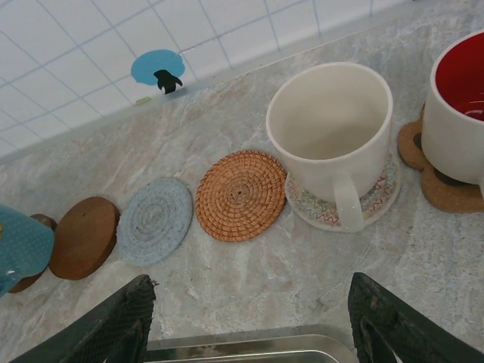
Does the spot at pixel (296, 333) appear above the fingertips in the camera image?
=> No.
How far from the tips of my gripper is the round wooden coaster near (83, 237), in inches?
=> 13.7 in.
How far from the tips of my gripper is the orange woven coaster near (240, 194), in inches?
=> 8.8 in.
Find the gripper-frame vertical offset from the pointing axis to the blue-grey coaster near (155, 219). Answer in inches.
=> Down: 4.7 in.
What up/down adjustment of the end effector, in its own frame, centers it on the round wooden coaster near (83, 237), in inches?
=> Down: 6.1 in.
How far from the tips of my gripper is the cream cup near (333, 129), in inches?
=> 7.8 in.
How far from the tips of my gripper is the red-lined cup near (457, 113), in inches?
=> 6.8 in.
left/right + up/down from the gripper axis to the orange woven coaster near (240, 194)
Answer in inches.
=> Left: 0.4 in and down: 3.1 in.
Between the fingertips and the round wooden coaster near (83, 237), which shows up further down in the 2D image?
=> The fingertips.
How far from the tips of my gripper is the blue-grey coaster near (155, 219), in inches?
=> 10.7 in.
